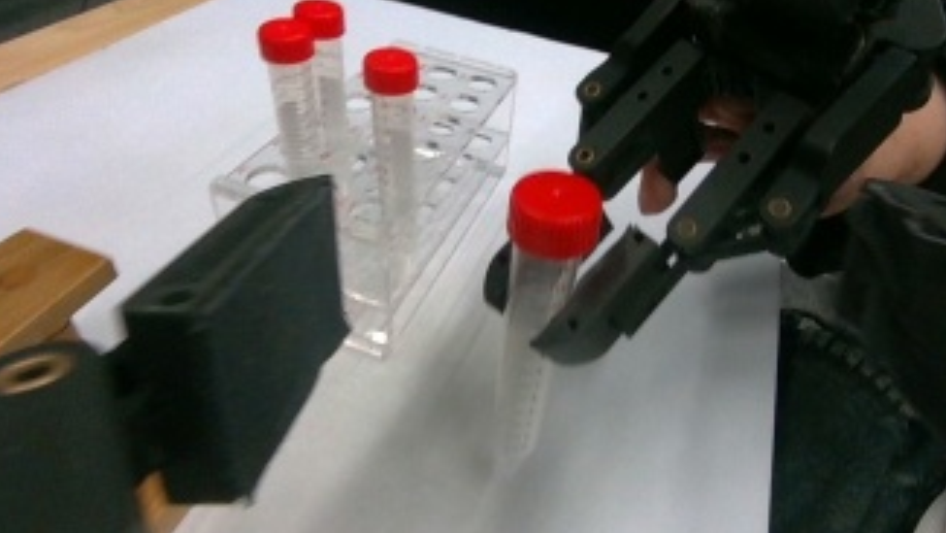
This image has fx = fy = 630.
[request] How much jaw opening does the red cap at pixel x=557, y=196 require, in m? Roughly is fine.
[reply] 0.02 meters or so.
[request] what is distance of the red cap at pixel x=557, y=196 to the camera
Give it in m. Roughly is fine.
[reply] 0.14 meters, roughly.
